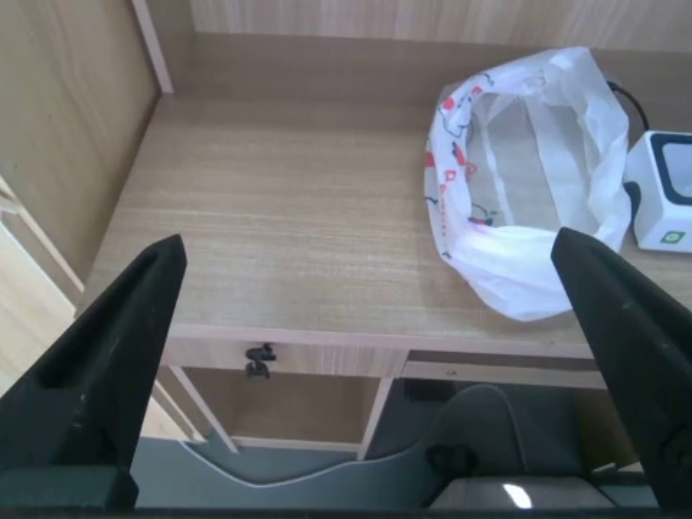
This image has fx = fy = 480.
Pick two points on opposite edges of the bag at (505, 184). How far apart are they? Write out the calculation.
True size ≈ 20.7 cm
Edges: (425, 186), (621, 183)
Apparent size = √((621 - 425)² + (186 - 183)²) = 196 px
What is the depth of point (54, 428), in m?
0.07
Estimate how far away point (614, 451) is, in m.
0.96
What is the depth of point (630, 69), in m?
0.68
